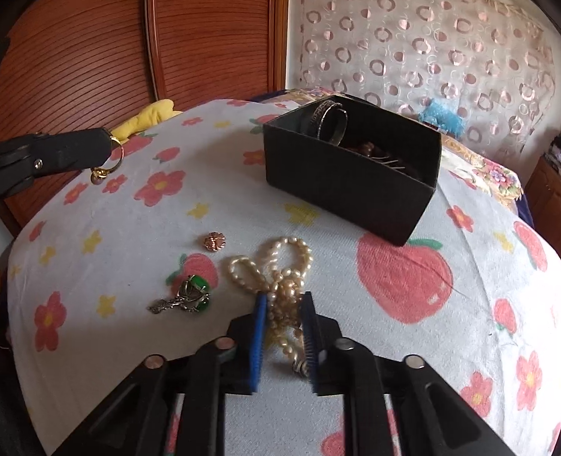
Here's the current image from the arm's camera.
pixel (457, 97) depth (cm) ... 121.0
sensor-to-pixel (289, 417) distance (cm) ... 8.4
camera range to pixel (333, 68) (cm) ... 169.0
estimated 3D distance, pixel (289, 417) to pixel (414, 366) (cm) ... 6.8
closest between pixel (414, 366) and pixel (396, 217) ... pixel (414, 366)
